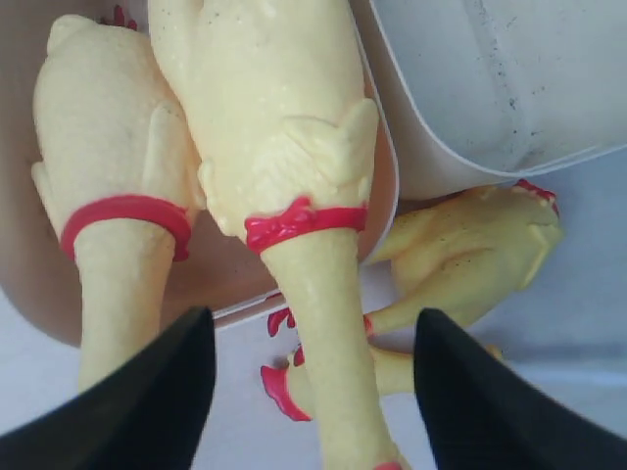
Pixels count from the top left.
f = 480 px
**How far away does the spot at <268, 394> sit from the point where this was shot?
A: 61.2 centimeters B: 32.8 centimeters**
B

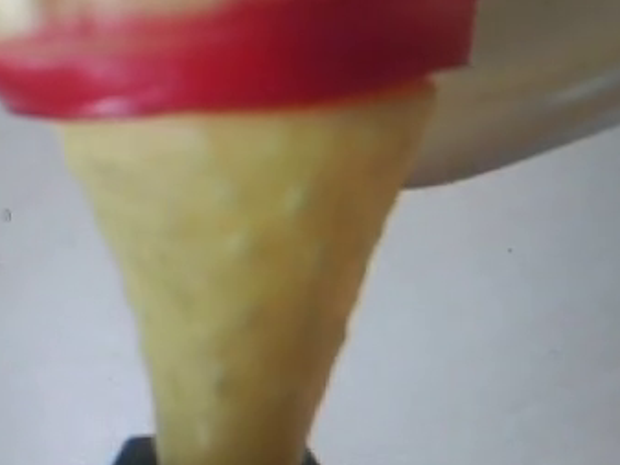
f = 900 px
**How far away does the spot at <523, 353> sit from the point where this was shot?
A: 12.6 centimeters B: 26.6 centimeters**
B

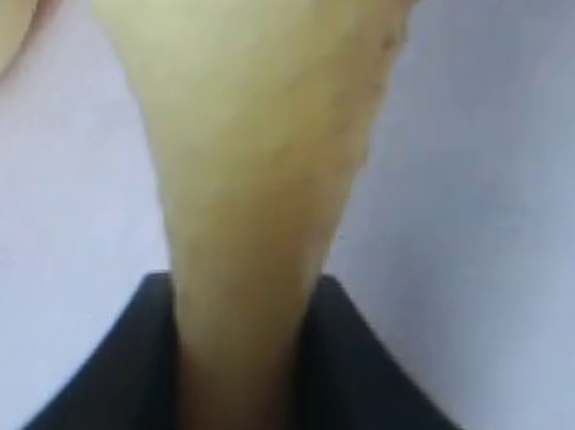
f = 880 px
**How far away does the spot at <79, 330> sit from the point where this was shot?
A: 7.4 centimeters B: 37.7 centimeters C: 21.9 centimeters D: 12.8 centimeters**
C

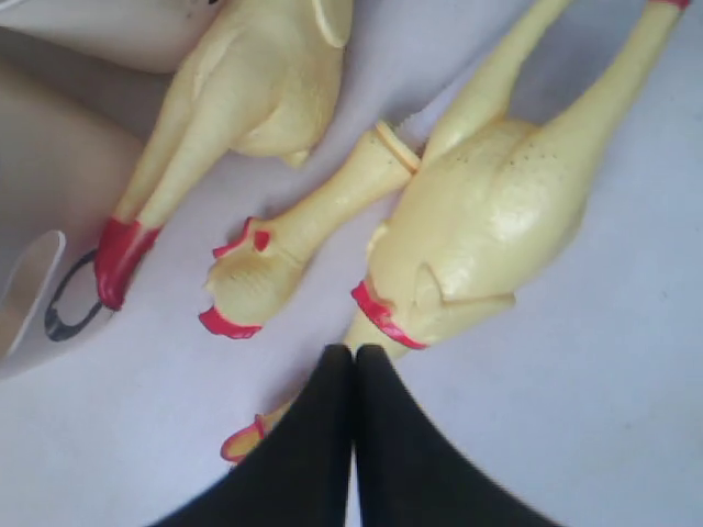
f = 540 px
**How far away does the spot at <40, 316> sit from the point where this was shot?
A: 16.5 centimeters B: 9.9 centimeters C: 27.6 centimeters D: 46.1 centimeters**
C

